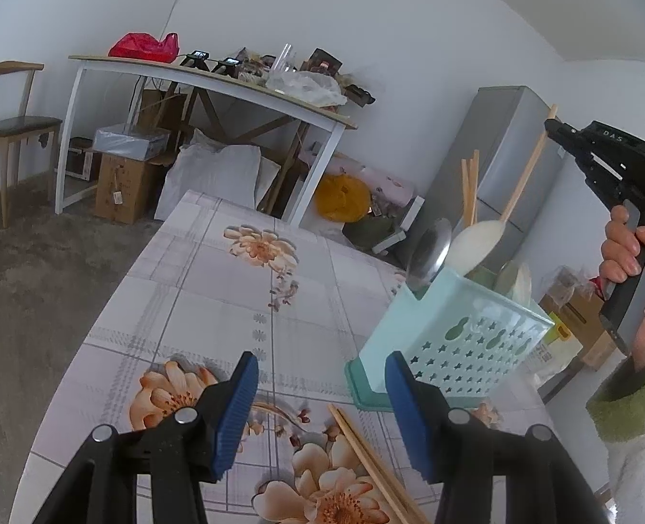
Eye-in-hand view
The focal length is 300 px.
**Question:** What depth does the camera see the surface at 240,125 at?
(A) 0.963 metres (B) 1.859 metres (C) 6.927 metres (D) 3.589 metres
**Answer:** B

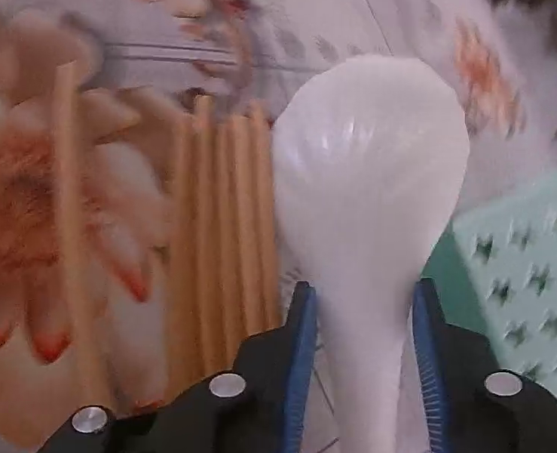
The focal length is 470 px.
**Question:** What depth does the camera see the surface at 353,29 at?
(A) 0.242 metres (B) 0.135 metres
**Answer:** A

